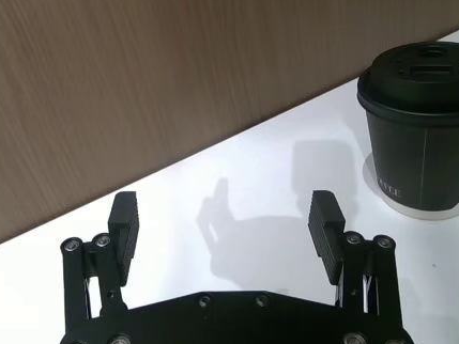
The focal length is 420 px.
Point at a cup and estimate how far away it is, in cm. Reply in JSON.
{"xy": [434, 129], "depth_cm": 24.2}
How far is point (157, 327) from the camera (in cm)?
11.2
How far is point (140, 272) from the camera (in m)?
0.296
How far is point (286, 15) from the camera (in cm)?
41.5
